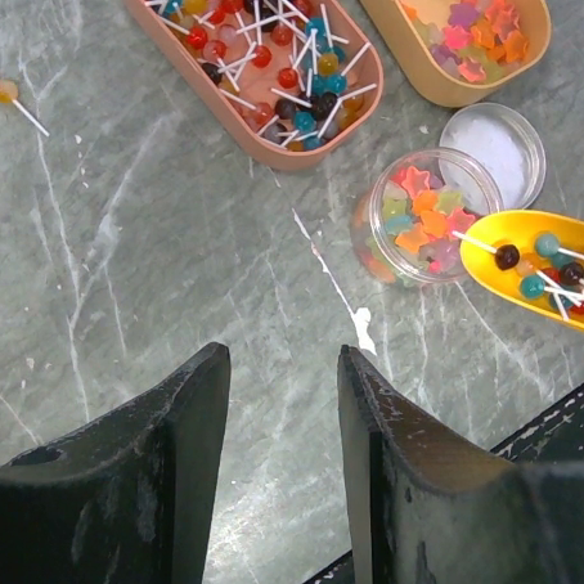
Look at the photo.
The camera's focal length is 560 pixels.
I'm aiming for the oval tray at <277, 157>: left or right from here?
left

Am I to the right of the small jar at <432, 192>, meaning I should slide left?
no

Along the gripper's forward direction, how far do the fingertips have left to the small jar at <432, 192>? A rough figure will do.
19 centimetres

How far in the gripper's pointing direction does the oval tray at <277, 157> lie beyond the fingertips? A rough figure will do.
21 centimetres

